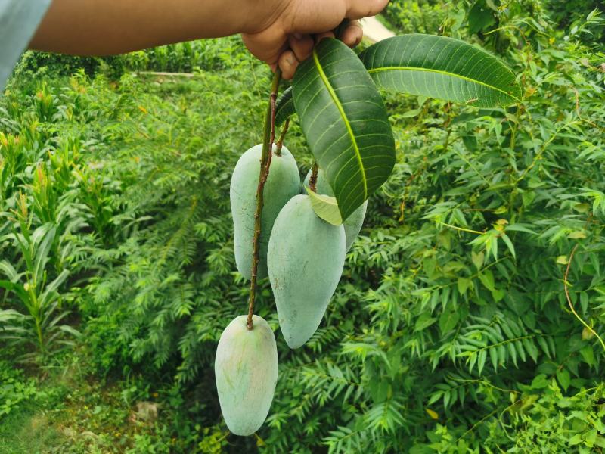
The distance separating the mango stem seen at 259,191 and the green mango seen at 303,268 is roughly 87mm.
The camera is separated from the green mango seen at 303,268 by 806mm.
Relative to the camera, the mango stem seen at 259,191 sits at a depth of 794mm.
